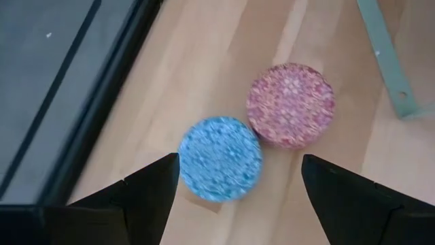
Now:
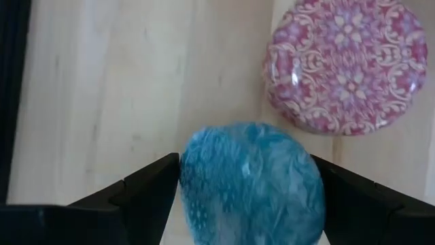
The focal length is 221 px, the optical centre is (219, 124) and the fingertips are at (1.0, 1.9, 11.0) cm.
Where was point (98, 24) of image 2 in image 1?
[169, 66]
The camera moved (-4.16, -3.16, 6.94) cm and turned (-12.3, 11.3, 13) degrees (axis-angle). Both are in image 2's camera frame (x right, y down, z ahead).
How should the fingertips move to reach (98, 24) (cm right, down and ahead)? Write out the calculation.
Match in image 1: (169, 66)
Lens distortion: small
With the camera's turn undone = (169, 66) rotated by (12.3, -11.3, -13) degrees = (94, 26)
Disparity in x = 94 - 98 = -4 px, too small to triangulate
Depth ≈ 13.0 cm
Right of the camera = (x - centre x) * depth / focal length = (98 - 219) * 13.0 / 221 = -7.1 cm
Down from the camera = (y - centre y) * depth / focal length = (24 - 124) * 13.0 / 221 = -5.9 cm
From the fingertips = (right, down, depth) - fingertips = (-7.1, -5.9, 13.0) - (1.0, 1.9, 11.0) = (-8.1, -7.8, 2.0) cm
Between the fingers? no
